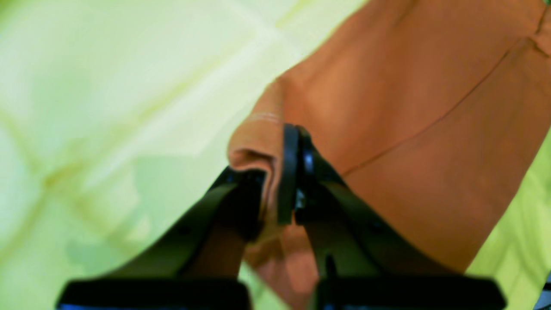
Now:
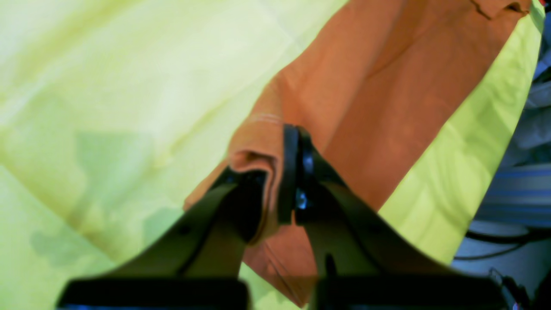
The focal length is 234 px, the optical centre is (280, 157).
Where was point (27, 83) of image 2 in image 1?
[113, 151]
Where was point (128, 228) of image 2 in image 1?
hidden
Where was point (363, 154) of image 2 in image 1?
[428, 209]
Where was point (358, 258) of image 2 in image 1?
on the gripper
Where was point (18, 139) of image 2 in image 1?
[102, 202]
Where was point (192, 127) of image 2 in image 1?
hidden
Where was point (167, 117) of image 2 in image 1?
hidden
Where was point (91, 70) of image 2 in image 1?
[165, 137]
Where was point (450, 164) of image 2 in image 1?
[532, 217]
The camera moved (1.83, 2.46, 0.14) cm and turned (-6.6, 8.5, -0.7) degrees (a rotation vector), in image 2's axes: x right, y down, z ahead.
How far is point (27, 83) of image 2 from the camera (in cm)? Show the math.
In image 1: (113, 151)
Lens distortion: too large to triangulate
Depth ≈ 15.7 cm
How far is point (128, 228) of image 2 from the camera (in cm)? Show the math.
In image 1: hidden, so can't triangulate
Depth ≈ 16.5 cm
